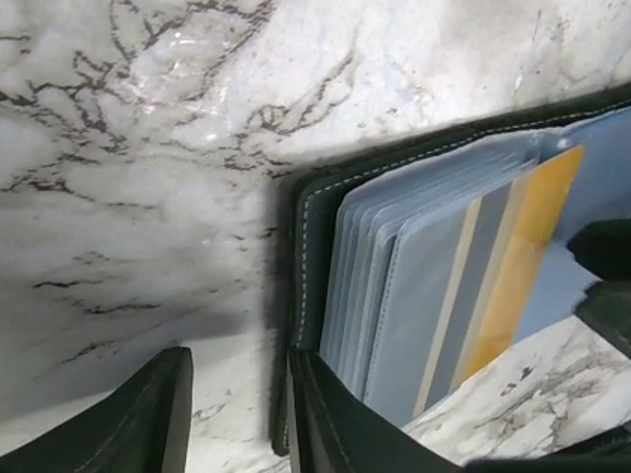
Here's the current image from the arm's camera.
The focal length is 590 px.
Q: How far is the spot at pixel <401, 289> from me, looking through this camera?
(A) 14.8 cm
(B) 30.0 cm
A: (A)
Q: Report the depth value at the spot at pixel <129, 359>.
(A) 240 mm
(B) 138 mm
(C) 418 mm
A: (B)
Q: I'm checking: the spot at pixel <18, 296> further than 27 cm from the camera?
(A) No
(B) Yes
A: (A)
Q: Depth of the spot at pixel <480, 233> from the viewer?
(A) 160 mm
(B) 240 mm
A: (A)
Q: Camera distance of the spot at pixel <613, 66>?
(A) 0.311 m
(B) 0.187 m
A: (B)
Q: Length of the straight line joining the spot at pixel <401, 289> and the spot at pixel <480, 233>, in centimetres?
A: 2.8 cm
